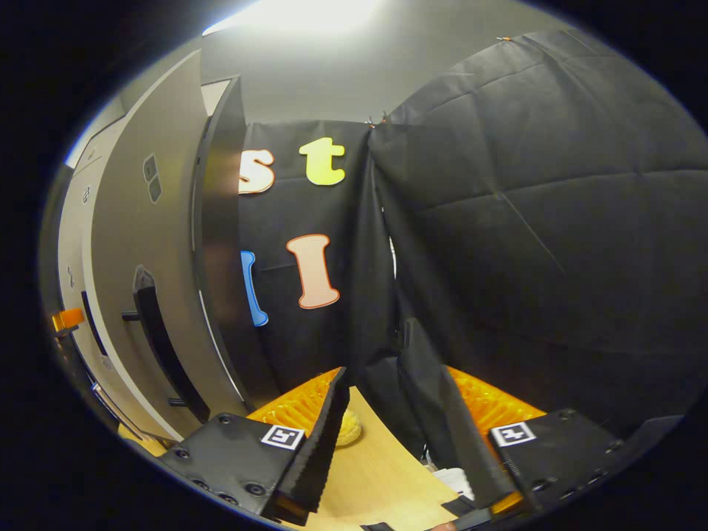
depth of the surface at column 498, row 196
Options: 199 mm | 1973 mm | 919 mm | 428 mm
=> 428 mm
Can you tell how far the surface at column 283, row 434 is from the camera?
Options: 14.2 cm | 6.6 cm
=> 6.6 cm
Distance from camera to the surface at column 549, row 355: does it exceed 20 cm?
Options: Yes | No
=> Yes
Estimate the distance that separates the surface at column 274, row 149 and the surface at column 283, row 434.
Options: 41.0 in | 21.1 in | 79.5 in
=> 41.0 in
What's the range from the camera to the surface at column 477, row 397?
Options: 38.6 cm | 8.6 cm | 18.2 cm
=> 8.6 cm
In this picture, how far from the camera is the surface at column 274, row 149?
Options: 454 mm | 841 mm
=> 841 mm
